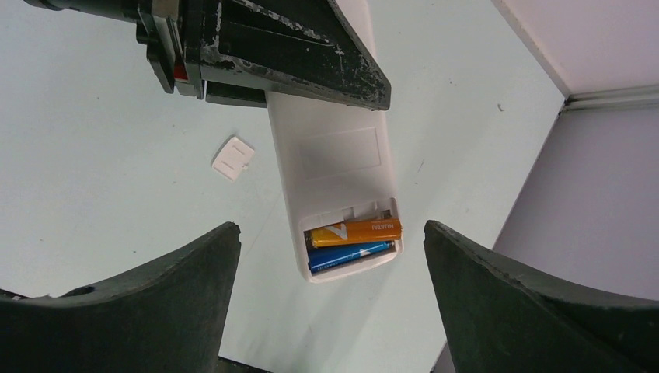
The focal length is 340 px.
Need the left-right offset of the orange battery seen at 371,231 wrt the fingertips.
Answer: Right: 0.8 inches
How far off is the blue battery seen at 328,256 from the hand's fingertips?
Answer: 0.6 inches
What's the z-distance of the orange battery seen at 371,231 from the camera?
A: 3.4 inches
B: 6.2 inches
Answer: B
